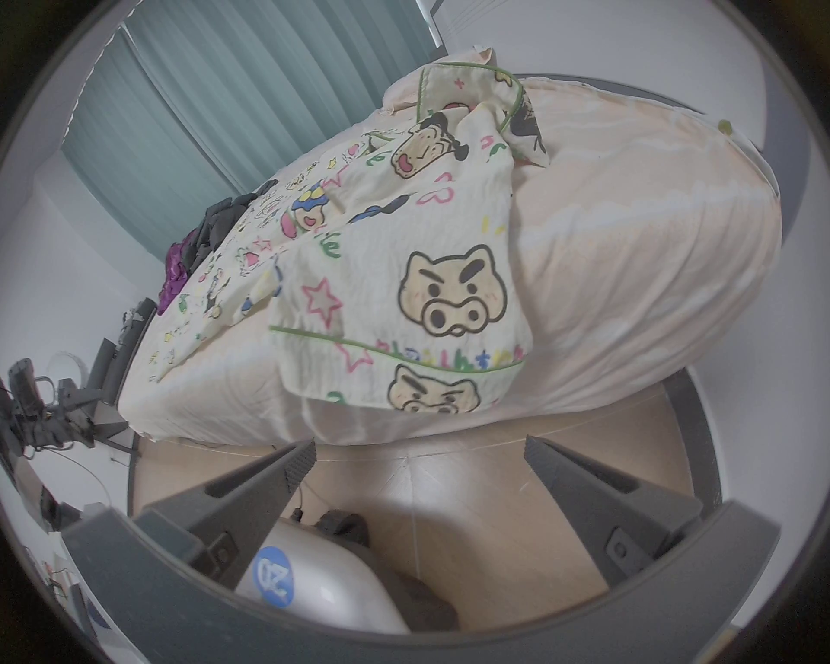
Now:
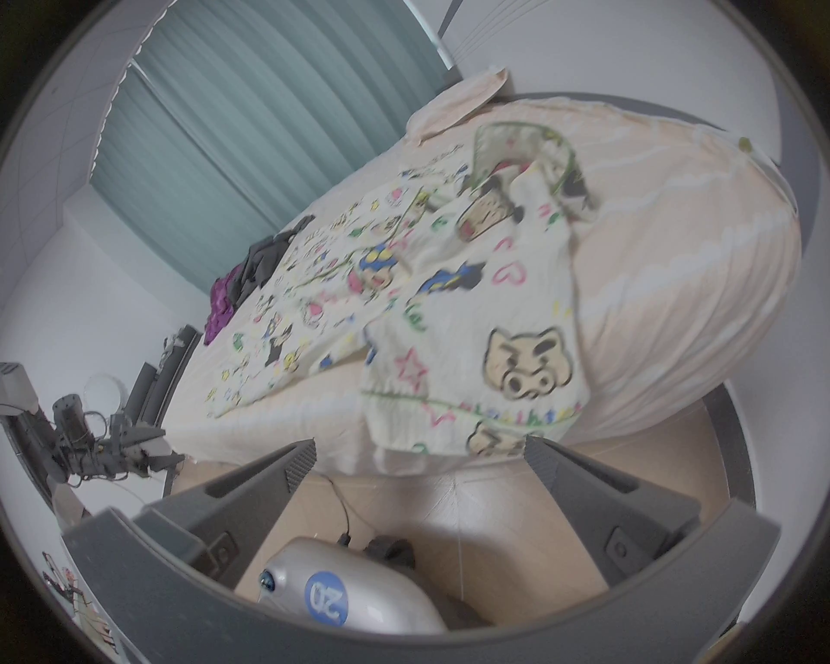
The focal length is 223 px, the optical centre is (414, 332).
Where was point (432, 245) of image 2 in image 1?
[366, 182]
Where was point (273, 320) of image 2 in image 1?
[216, 277]
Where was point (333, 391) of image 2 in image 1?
[252, 336]
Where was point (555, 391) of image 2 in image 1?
[488, 328]
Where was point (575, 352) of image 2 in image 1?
[508, 276]
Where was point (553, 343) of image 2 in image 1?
[481, 264]
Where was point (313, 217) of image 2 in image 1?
[276, 181]
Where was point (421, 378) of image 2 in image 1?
[334, 313]
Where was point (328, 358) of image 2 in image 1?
[248, 300]
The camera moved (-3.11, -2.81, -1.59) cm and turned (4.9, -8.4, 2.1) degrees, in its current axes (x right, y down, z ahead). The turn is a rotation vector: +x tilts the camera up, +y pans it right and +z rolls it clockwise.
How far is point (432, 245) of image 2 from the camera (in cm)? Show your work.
In image 1: (366, 182)
Lens distortion: too large to triangulate
Estimated depth ≈ 17.4 cm
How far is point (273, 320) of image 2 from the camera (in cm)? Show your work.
In image 1: (216, 277)
Lens distortion: too large to triangulate
Estimated depth ≈ 32.7 cm
